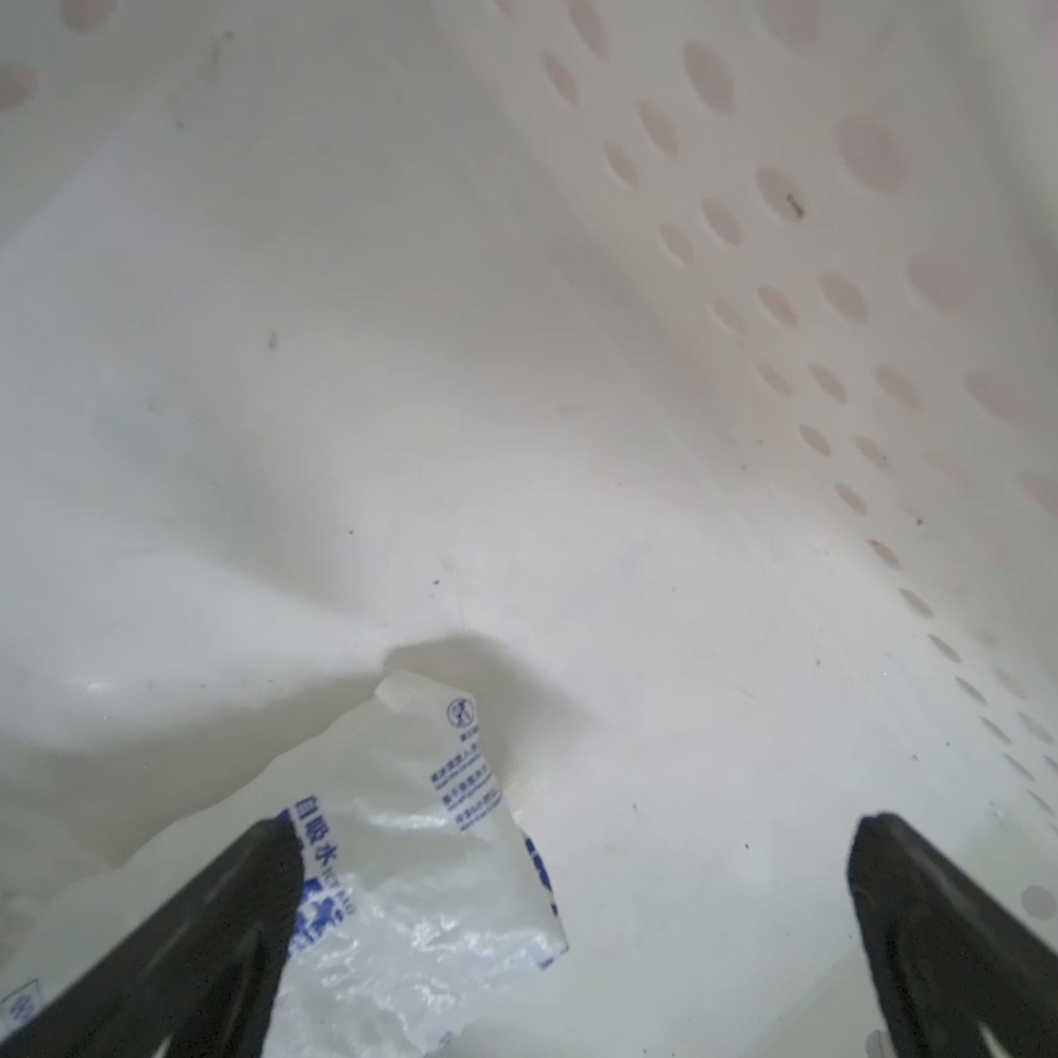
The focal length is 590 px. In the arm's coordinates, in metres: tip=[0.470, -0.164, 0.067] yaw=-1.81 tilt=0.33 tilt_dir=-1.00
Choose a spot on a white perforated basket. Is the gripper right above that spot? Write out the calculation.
White perforated basket: at (584, 358)
Where the gripper would land: (529, 694)
Error right in the image: about 0.012 m
Error up in the image: about 0.072 m
Image right, in the arm's axes = (cos(yaw), sin(yaw)) = (cos(-1.81), sin(-1.81)) = (-0.237, -0.972)
Image up, in the arm's axes = (-sin(yaw), cos(yaw)) = (0.972, -0.237)
Move = error right * image right + error up * image up = 0.012 * (-0.237, -0.972) + 0.072 * (0.972, -0.237) = (0.067, -0.029) m
Target = tip + move = (0.470, -0.164) + (0.067, -0.029) = (0.537, -0.193) m
Length of the move = sqrt(0.067^2 + (-0.029)^2) = 0.073 m
Lined up (within 0.02 m)? 0.073 >= 0.02, so no
